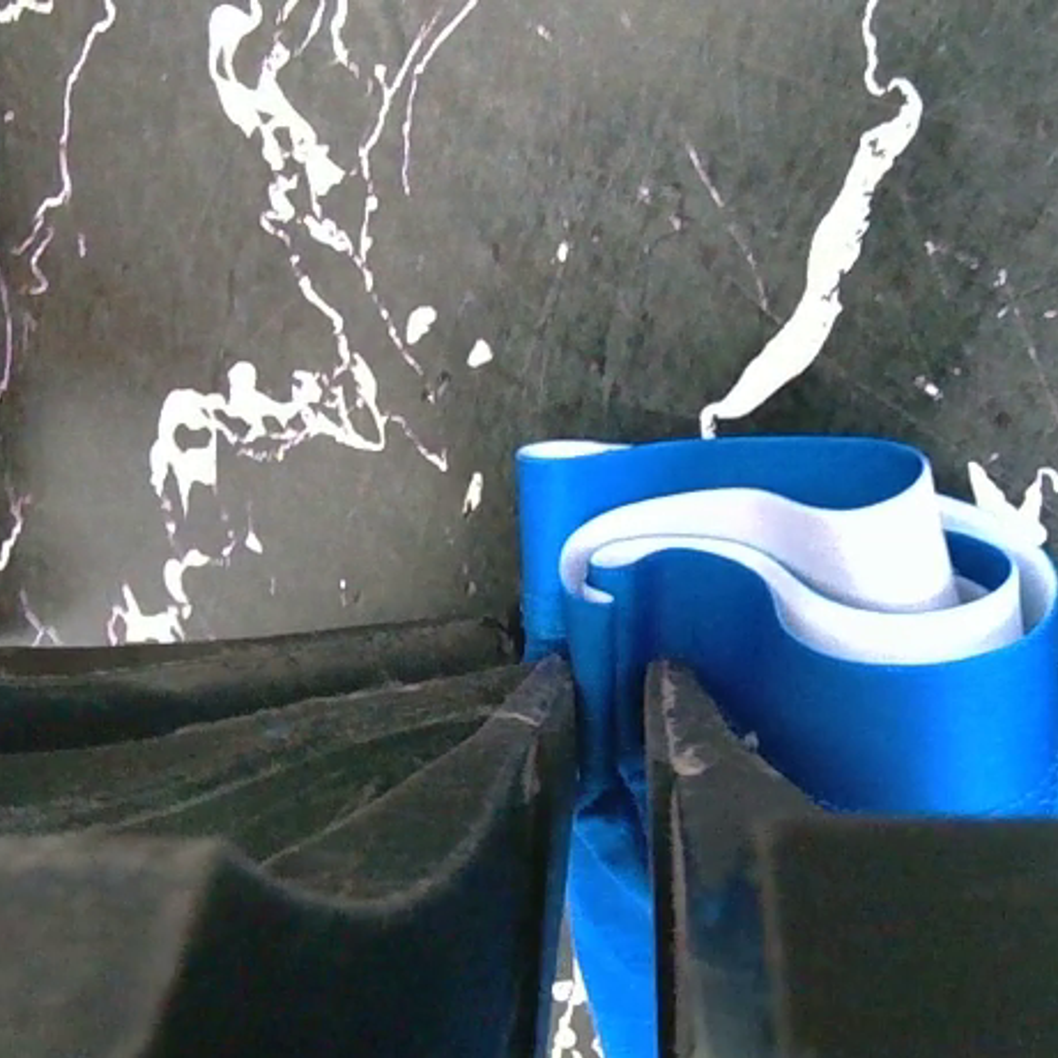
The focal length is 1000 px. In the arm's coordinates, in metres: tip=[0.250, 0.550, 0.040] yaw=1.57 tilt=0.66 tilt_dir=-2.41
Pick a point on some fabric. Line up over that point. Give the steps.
Fabric: at (769, 562)
Where the gripper would land: (656, 636)
Offset right in the picture ≈ 0.025 m
Offset up in the picture ≈ 0.025 m
Picture right, in the arm's axes = (cos(yaw), sin(yaw)) = (cos(1.57), sin(1.57)) = (0.001, 1.000)
Picture up, in the arm's axes = (-sin(yaw), cos(yaw)) = (-1.000, 0.001)
Move = offset right × picture right + offset up × picture up = 0.025 × (0.001, 1.000) + 0.025 × (-1.000, 0.001) = (-0.025, 0.025) m
Goal = tip + move = (0.250, 0.550) + (-0.025, 0.025) = (0.225, 0.575) m
Distance to move = √((-0.025)² + 0.025²) = 0.035 m
Already lined up (within 0.02 m)? 0.035 ≥ 0.02, so no
